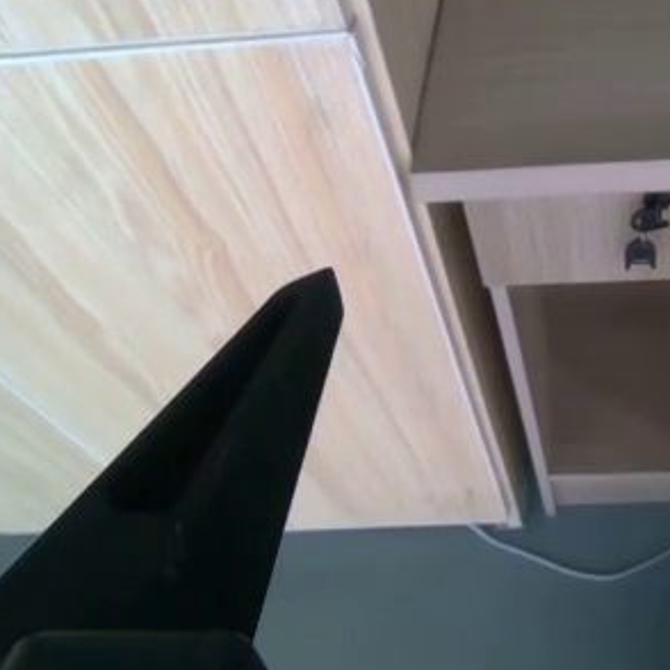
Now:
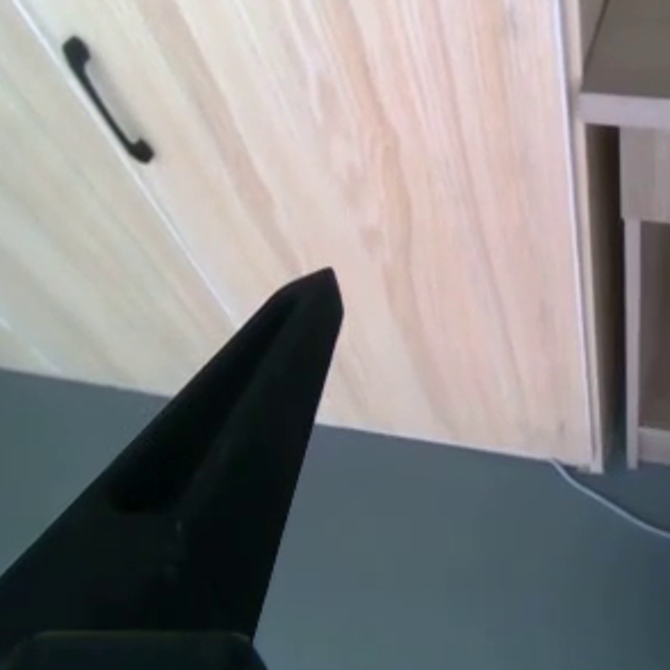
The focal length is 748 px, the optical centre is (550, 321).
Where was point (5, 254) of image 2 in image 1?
out of view
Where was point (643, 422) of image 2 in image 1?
[553, 471]
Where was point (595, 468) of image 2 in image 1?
[513, 522]
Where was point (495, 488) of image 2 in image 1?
[414, 564]
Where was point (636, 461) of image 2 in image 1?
[555, 508]
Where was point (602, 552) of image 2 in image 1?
[535, 610]
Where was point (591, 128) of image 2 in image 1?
[432, 207]
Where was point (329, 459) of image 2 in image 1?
hidden
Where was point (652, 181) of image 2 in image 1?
[508, 248]
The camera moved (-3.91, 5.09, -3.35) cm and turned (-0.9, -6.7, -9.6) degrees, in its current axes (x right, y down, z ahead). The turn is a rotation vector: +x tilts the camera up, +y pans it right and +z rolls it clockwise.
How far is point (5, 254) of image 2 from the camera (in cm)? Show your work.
Match in image 1: out of view, so can't triangulate
Depth ≈ 93.1 cm
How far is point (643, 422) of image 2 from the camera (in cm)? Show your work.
Match in image 1: (553, 471)
Lens distortion: small
Corrected for the turn = (553, 471) rotated by (0.9, 6.7, 9.6) degrees = (616, 465)
Disparity in y = 465 - 422 = 43 px
Pixels from centre = 465 - 321 = 144 px
Depth = (focal length · move down - pixels from centre · move ahead) / disparity = (748 · 5.09 - 144 · (-3.35)) / 43 = (3807.32 - (-482.4)) / 43 = 4289.72 / 43 = 99.8 cm
